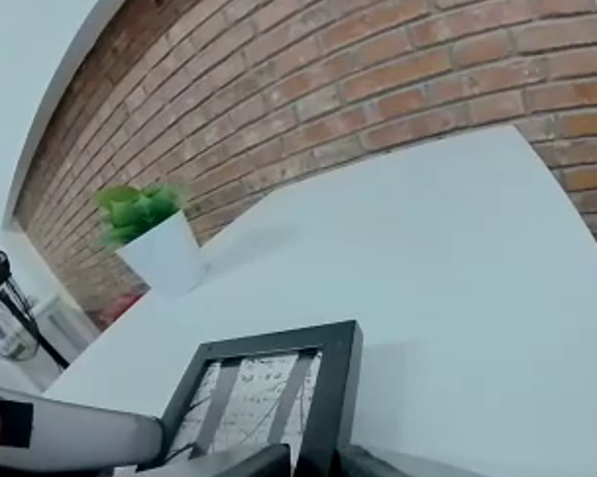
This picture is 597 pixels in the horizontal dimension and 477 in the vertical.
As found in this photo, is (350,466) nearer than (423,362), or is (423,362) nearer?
(350,466)

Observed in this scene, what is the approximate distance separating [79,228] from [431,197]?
1852 millimetres

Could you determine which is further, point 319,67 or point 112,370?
point 319,67

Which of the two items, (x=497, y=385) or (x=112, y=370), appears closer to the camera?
(x=497, y=385)

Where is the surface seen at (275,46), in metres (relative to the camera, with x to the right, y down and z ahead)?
(-0.054, -0.452, 0.667)

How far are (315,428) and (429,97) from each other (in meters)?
0.661

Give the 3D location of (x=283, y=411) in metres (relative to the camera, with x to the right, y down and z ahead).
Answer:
(-0.007, 0.074, 0.114)

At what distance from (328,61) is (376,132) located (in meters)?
0.187

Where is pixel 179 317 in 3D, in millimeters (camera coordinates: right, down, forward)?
(-142, 89, 332)

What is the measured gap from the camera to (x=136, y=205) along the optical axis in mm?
352

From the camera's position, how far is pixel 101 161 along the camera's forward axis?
114.4 centimetres

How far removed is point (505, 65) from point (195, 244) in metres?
0.646

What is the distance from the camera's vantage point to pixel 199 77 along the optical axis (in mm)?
787

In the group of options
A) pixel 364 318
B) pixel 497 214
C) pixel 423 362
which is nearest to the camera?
pixel 423 362

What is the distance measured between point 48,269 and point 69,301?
1.122ft

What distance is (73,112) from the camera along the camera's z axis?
1.068 metres

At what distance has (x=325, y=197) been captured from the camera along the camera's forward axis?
52.3 cm

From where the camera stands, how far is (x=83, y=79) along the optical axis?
957 millimetres

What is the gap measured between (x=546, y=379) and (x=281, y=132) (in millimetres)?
763

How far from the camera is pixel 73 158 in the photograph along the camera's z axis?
1218 mm

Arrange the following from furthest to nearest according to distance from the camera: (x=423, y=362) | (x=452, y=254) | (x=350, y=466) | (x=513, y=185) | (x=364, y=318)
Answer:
(x=513, y=185) → (x=452, y=254) → (x=364, y=318) → (x=423, y=362) → (x=350, y=466)

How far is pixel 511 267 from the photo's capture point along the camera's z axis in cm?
17.0

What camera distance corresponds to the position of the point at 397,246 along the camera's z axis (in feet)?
0.856
